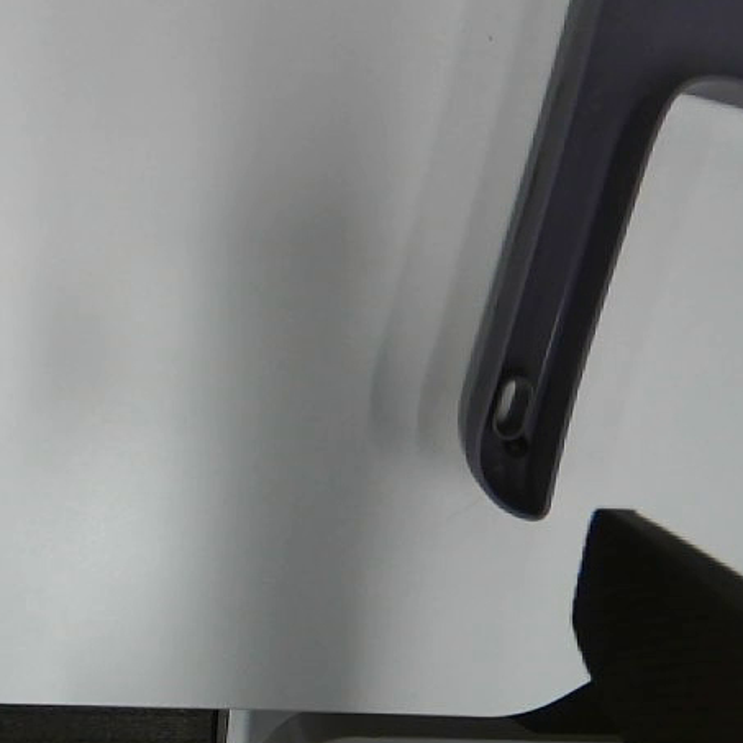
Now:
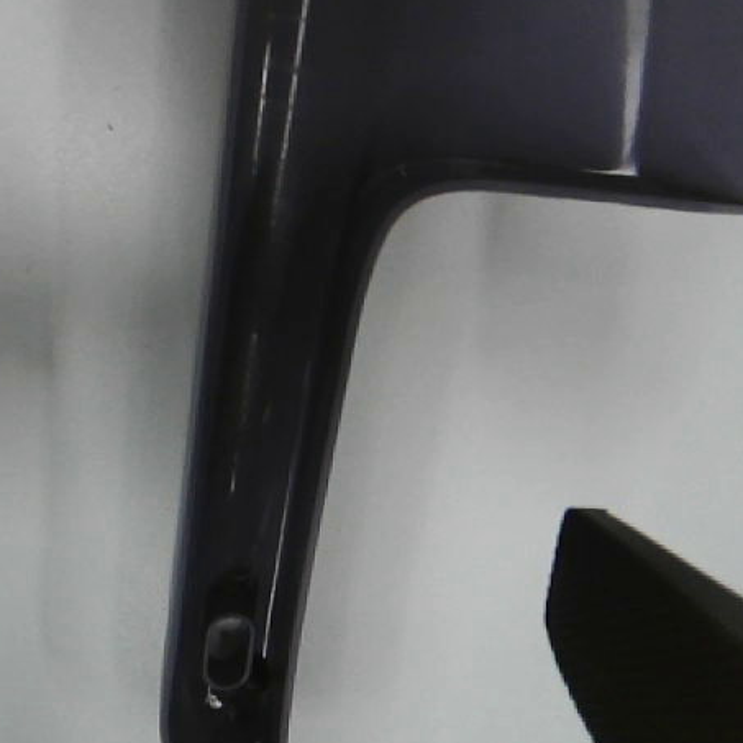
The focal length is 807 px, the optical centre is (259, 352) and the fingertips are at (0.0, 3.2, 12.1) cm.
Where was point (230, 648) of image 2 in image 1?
[514, 407]
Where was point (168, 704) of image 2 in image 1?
[478, 432]
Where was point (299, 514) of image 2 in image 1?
[576, 318]
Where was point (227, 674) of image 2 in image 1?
[510, 429]
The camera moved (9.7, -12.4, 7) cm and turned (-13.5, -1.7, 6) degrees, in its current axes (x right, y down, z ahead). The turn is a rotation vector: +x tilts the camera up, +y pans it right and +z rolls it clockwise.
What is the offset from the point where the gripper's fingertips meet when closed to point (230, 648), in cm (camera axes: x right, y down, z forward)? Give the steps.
Match in image 1: (514, 407)
Lens distortion: small
Without the rotation = (514, 407) rotated by (13.5, 1.7, -6) degrees = (539, 186)
Parallax in y = 186 − 648 = -462 px
Pixels from centre = 186 − 352 = -166 px
Depth = (focal length × move down − pixels from centre × move ahead) / parallax = (807 × (-12.4) − (-166) × 7) / (-462) = (-10006.8 − (-1162)) / (-462) = -8844.8 / (-462) = 19.1 cm
Right of the camera = (x − centre x) × depth / focal length = (230 − 259) × 19.1 / 807 = -0.7 cm
Down from the camera = (y − centre y) × depth / focal length = (648 − 352) × 19.1 / 807 = 7.0 cm
From the fingertips = (right, down, depth) − fingertips = (-0.7, 7.0, 19.1) − (0.0, 3.2, 12.1) = (-0.7, 3.8, 7.0) cm
Between the fingers? no
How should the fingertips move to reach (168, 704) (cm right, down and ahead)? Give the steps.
Match in image 1: (478, 432)
Lens distortion: small
Without the rotation = (478, 432) rotated by (13.5, 1.7, -6) degrees = (503, 216)
Parallax in y = 216 − 704 = -488 px
Pixels from centre = 216 − 352 = -136 px
Depth = (focal length × move down − pixels from centre × move ahead) / parallax = (807 × (-12.4) − (-136) × 7) / (-488) = (-10006.8 − (-952)) / (-488) = -9054.8 / (-488) = 18.6 cm
Right of the camera = (x − centre x) × depth / focal length = (168 − 259) × 18.6 / 807 = -2.1 cm
Down from the camera = (y − centre y) × depth / focal length = (704 − 352) × 18.6 / 807 = 8.1 cm
From the fingertips = (right, down, depth) − fingertips = (-2.1, 8.1, 18.6) − (0.0, 3.2, 12.1) = (-2.1, 4.9, 6.5) cm
Between the fingers? no
